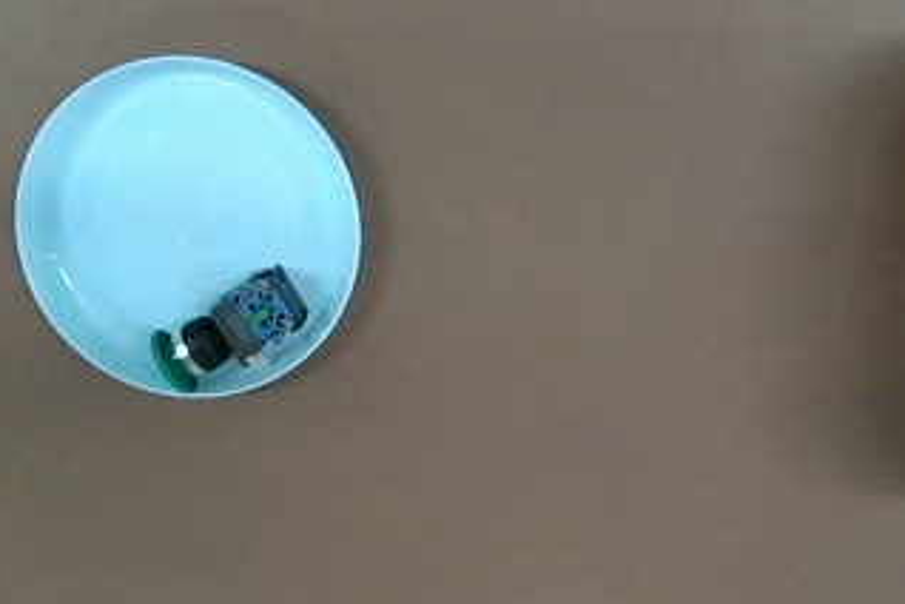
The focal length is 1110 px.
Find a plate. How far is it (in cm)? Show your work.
Position in the image: (183, 178)
Edges: (15, 227), (360, 227)
Apparent size = 360 - 15 = 345 px
Physical size ≈ 18.5 cm
Distance = focal length * physical size / apparent size = 1110 * 18.5 / 345 = 59.5 cm
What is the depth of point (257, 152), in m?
0.59
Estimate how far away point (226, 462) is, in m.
0.63
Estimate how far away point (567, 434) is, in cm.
62.1
